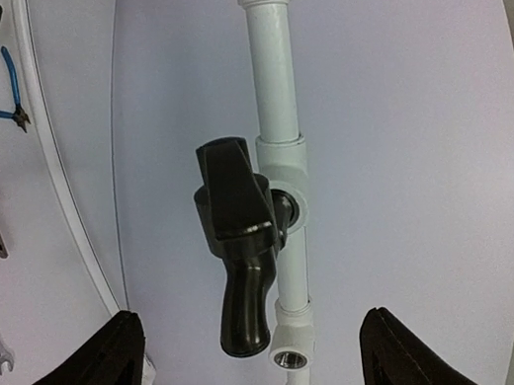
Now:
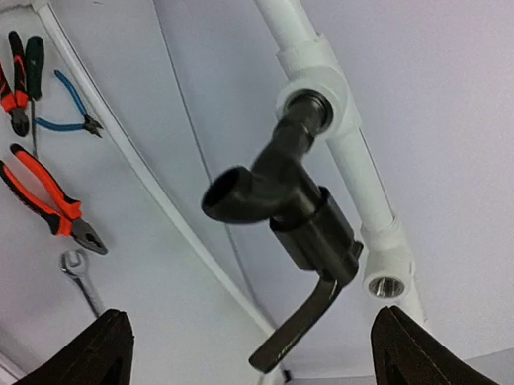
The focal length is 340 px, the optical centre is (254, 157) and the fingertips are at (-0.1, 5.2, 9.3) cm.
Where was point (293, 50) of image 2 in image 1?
[275, 146]
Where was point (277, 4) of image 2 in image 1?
[278, 99]
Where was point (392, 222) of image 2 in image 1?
[307, 305]
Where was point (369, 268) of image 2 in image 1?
[277, 340]
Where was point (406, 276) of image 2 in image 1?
[310, 354]
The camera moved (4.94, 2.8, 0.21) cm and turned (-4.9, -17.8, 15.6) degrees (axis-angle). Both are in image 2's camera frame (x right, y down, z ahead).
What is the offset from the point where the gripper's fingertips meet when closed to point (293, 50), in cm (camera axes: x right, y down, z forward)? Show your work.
Match in image 1: (275, 146)
Lens distortion: small
Corrected for the turn = (275, 146) rotated by (4.9, 17.8, -15.6) degrees = (378, 94)
Disparity in x = 378 - 293 = 85 px
Pixels from centre = 378 - 254 = 124 px
Depth = (focal length * move right - pixels from centre * move ahead) / disparity = (340 * 4.94 - 124 * 0.21) / 85 = (1679.6 - 26.04) / 85 = 1653.56 / 85 = 19.5 cm
Right of the camera ~ 2.3 cm
Down from the camera ~ -6.3 cm
From the fingertips = (right, down, depth) - fingertips = (2.3, -6.3, 19.5) - (-0.1, 5.2, 9.3) = (2.4, -11.5, 10.2) cm
Is that point where the fingertips would close? no
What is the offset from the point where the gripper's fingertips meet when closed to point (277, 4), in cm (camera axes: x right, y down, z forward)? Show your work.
Match in image 1: (278, 99)
Lens distortion: significant, but it mostly cancels in the depth
Corrected for the turn = (278, 99) rotated by (4.9, 17.8, -15.6) degrees = (368, 44)
Disparity in x = 368 - 277 = 91 px
Pixels from centre = 368 - 254 = 114 px
Depth = (focal length * move right - pixels from centre * move ahead) / disparity = (340 * 4.94 - 114 * 0.21) / 91 = (1679.6 - 23.94) / 91 = 1655.66 / 91 = 18.2 cm
Right of the camera ~ 1.3 cm
Down from the camera ~ -8.8 cm
From the fingertips = (right, down, depth) - fingertips = (1.3, -8.8, 18.2) - (-0.1, 5.2, 9.3) = (1.4, -14.0, 8.9) cm
Is that point where the fingertips would close? no
